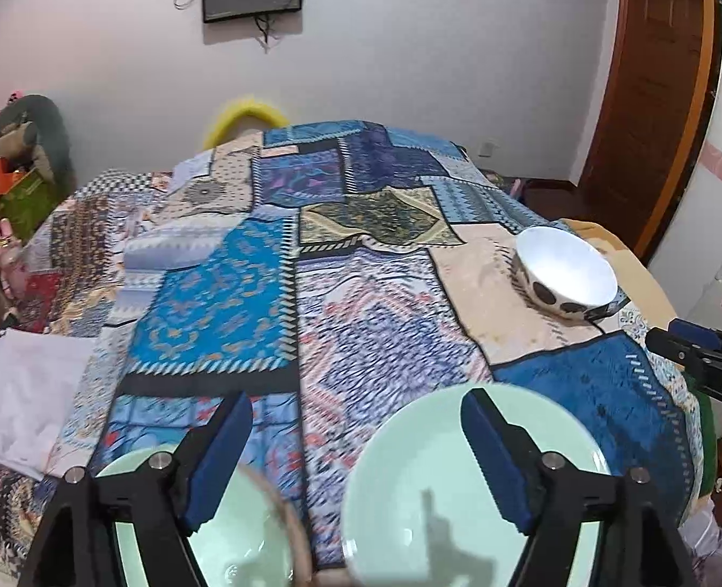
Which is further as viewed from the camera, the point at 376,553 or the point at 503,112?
the point at 503,112

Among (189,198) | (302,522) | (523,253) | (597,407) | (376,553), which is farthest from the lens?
(189,198)

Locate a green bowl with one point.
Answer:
[207, 551]

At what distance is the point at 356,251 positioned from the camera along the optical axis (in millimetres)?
385

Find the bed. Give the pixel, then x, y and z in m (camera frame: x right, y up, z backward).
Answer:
(272, 305), at (-0.095, -0.012, -0.345)

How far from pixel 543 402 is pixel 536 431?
0.024 m

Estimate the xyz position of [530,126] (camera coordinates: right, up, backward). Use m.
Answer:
(1.014, 1.011, -1.612)

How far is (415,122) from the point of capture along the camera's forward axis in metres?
1.470

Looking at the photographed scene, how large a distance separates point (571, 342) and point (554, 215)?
1804 millimetres

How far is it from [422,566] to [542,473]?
0.143m

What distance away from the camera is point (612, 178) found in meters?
1.553

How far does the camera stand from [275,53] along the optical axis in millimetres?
1075

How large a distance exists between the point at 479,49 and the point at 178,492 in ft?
6.032

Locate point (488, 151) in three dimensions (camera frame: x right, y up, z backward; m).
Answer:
(0.733, 0.828, -1.681)

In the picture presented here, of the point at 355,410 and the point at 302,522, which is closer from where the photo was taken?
the point at 302,522

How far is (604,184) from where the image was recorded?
1.642m

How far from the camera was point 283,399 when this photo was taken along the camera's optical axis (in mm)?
262

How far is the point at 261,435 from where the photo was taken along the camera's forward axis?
0.235 metres

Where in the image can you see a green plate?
(470, 514)

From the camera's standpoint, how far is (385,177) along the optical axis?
587 mm
